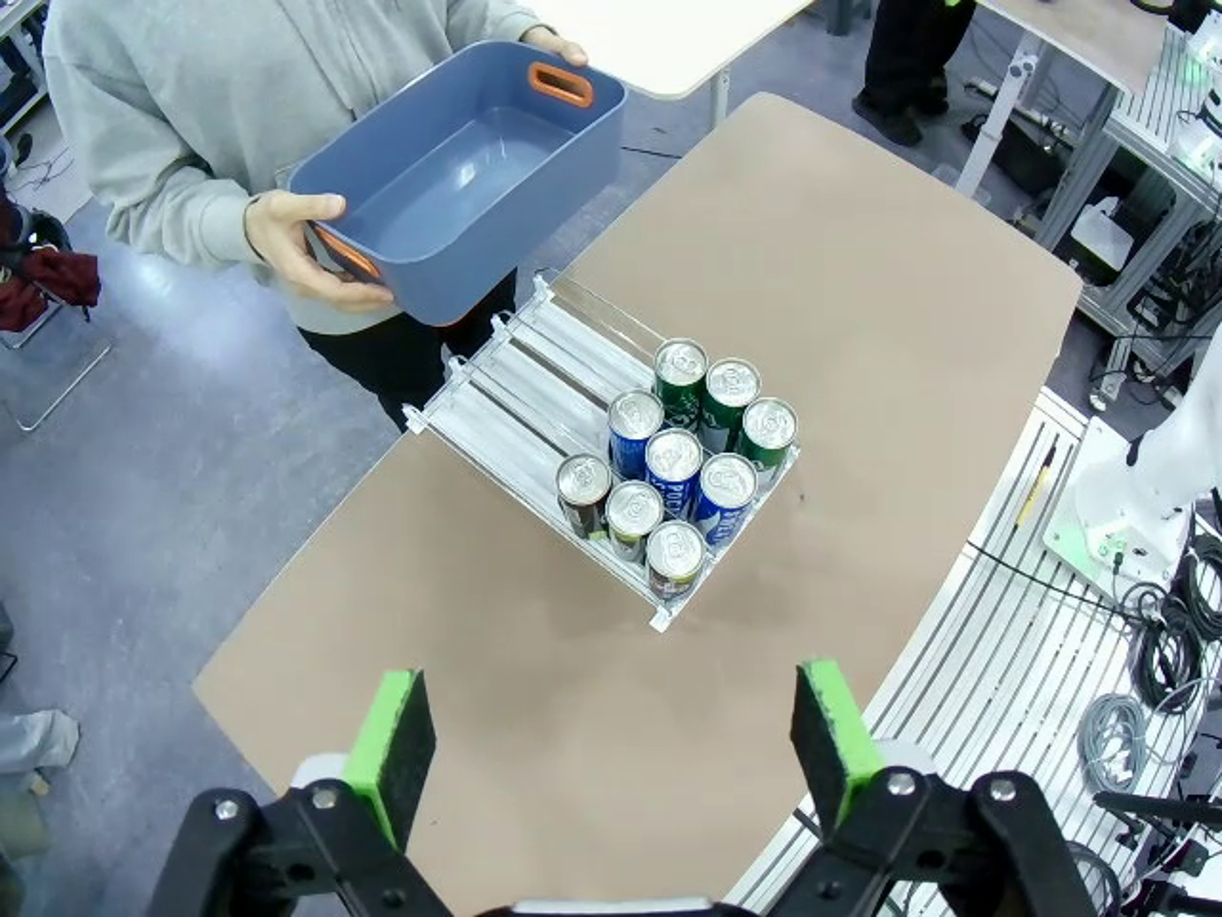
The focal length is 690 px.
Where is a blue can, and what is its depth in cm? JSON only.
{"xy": [728, 478], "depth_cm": 59.7}
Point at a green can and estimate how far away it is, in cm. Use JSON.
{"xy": [680, 363], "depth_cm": 64.2}
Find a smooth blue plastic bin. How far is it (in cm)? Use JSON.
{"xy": [468, 167], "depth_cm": 64.6}
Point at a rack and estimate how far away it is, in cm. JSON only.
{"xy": [520, 405], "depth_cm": 78.3}
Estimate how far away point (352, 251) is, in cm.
51.0
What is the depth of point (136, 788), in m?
1.389
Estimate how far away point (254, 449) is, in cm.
177.2
